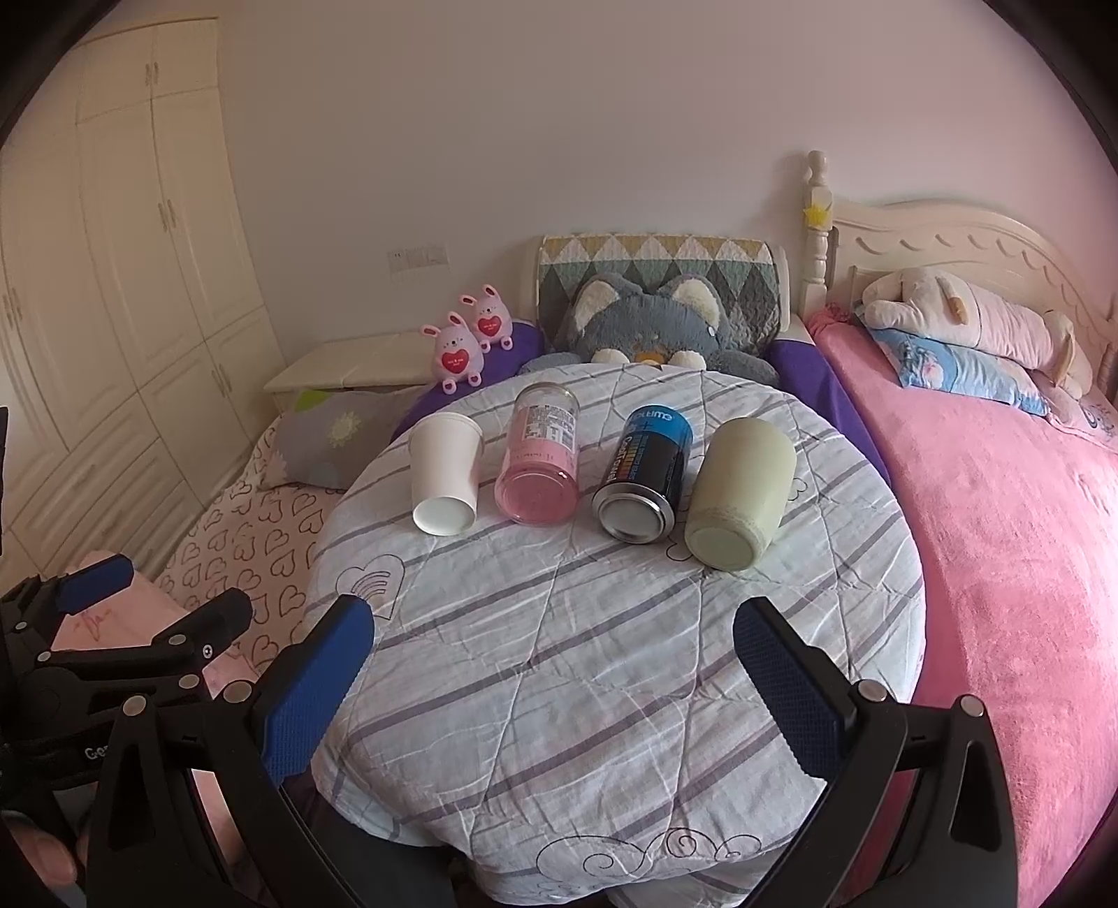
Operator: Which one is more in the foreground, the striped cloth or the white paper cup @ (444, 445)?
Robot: The striped cloth
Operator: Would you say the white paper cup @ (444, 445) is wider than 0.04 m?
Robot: Yes
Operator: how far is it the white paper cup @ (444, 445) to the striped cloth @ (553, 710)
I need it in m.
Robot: Roughly 0.228 m
